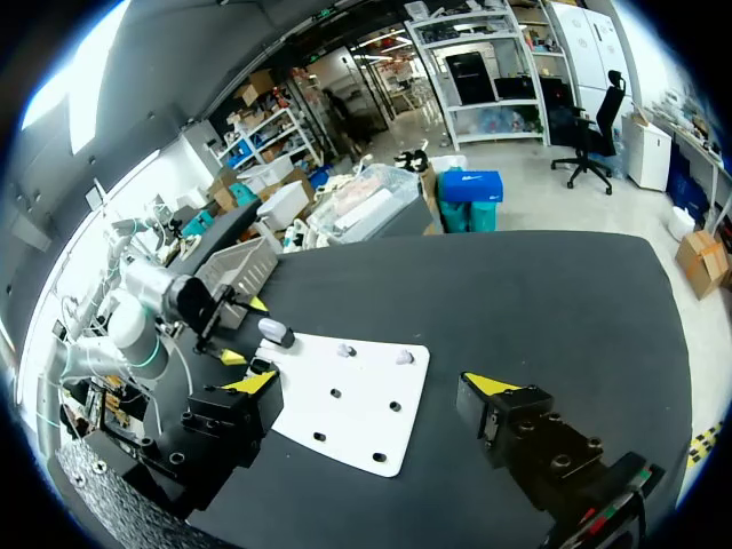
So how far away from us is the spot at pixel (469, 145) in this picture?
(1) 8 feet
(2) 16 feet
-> (1) 8 feet
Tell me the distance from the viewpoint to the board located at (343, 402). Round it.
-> 1 foot
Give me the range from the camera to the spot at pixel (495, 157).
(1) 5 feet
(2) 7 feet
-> (2) 7 feet
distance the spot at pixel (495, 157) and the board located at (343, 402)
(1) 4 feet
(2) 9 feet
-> (2) 9 feet
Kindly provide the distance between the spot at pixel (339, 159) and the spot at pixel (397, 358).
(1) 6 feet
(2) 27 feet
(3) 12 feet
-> (3) 12 feet
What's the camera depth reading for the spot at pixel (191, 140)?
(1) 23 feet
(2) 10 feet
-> (2) 10 feet
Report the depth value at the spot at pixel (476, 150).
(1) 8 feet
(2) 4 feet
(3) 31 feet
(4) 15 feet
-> (1) 8 feet
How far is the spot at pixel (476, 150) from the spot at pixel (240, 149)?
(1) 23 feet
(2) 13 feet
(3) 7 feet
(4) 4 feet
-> (2) 13 feet
